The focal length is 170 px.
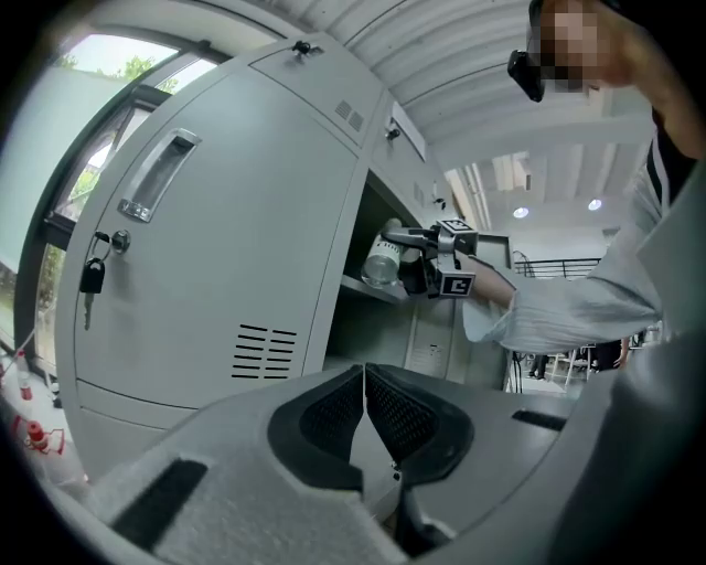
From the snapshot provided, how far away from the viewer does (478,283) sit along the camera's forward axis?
10.13 inches

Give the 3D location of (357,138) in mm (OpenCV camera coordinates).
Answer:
(1, -289, 274)

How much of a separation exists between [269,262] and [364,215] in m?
0.351

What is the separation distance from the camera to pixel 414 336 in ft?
1.288

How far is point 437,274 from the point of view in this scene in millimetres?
254

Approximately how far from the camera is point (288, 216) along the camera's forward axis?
7.34 inches

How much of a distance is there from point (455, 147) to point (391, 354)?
1.837 m

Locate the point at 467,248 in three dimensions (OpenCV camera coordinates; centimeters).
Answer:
(21.9, -6.8, 29.6)

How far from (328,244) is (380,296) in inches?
8.21

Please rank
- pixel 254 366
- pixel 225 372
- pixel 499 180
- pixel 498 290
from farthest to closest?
pixel 499 180 → pixel 498 290 → pixel 254 366 → pixel 225 372

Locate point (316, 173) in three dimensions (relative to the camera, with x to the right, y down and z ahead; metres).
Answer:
(-0.059, -0.156, 0.212)

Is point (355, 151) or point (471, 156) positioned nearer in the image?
point (355, 151)

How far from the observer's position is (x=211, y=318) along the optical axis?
12.8cm

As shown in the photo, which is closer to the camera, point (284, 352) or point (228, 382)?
point (228, 382)

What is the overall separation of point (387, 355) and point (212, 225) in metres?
0.463

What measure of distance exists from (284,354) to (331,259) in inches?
5.42

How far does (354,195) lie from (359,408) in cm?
28.7

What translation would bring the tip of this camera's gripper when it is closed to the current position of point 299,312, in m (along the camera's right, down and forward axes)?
(-0.078, -0.017, 0.086)

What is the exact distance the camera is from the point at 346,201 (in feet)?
0.827

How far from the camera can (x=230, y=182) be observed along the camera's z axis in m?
0.136

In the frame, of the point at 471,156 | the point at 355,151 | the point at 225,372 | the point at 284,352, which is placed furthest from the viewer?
the point at 471,156

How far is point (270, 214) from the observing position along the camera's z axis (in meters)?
0.171

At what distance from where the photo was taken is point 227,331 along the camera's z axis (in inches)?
5.45

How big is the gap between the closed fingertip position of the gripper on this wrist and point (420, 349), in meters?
0.332

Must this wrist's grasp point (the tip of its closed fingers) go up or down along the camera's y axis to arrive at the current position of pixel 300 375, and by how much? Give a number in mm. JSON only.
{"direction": "down", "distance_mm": 66}

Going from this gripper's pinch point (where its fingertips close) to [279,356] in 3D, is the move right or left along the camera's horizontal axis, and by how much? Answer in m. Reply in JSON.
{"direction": "left", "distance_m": 0.098}
